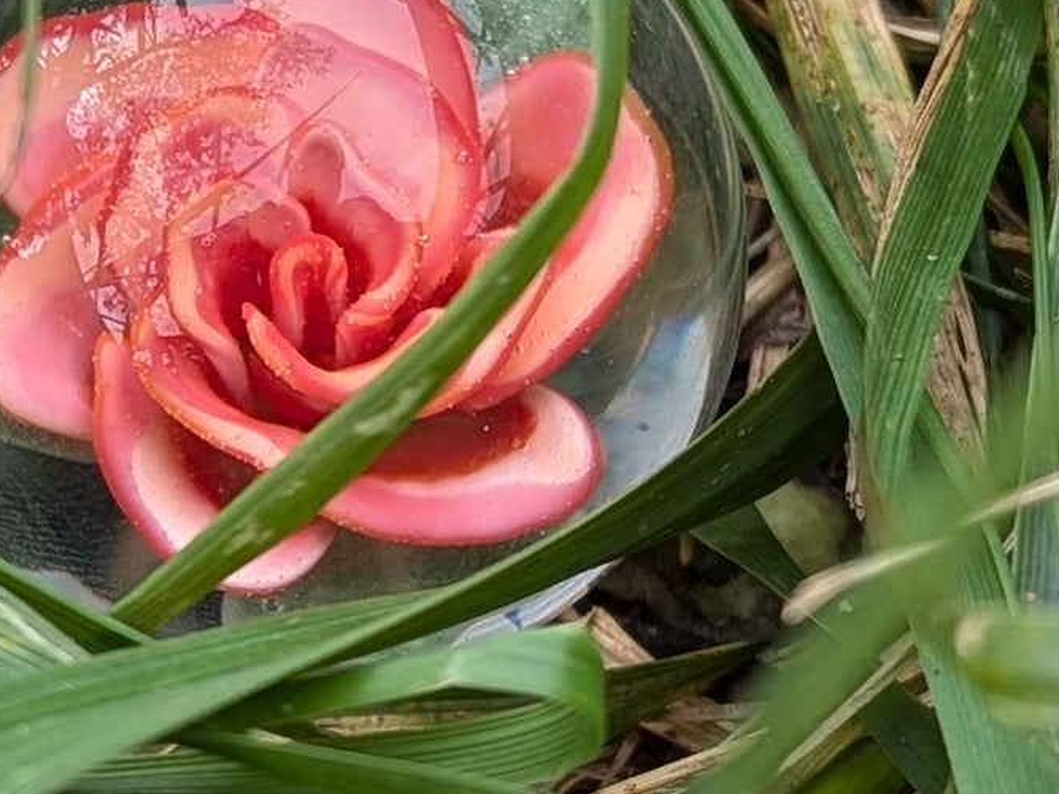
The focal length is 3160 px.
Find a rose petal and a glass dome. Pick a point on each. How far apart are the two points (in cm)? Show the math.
Rose petal: at (418, 467), depth ≈ 21.6 cm
Glass dome: at (288, 205), depth ≈ 21.8 cm
Offset across the image ≈ 2.0 cm
Depth offset = 21.8 − 21.6 = 0.2 cm
Straight-line distance = √(offset across the image² + depth offset²) = √(2.0² + 0.2²) = 2.0 cm
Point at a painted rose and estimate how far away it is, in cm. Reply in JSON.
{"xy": [294, 250], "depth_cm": 21.5}
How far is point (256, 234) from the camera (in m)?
0.218
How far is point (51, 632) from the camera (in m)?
0.204
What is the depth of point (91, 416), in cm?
22.1
